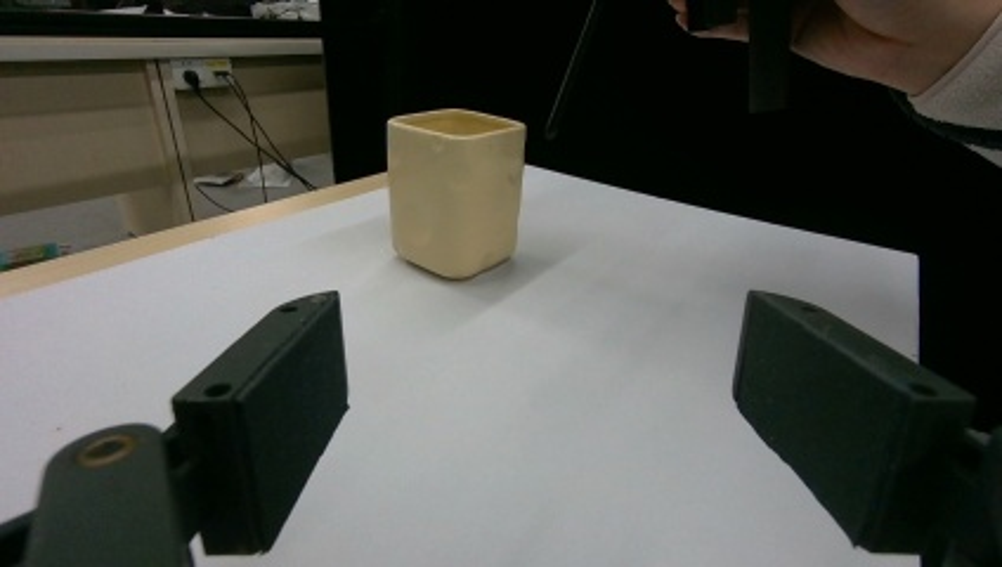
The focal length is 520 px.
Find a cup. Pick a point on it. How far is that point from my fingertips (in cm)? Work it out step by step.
Where the fingertips would meet: pixel (545, 317), depth ≈ 11.4 cm
Cup: pixel (454, 147), depth ≈ 33.8 cm
Ahead = object depth − fingertip depth = 33.8 − 11.4 = 22.4 cm
Right of the fingertips ≈ -4.0 cm
Down from the fingertips ≈ -9.7 cm
Total distance = √(ahead² + right² + down²) = √(22.4² + (-4.0)² + (-9.7)²) = 24.7 cm
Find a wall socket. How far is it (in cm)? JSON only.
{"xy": [213, 64], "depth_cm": 139.5}
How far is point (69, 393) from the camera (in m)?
0.26
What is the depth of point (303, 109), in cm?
160.9
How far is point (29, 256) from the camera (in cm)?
155.1
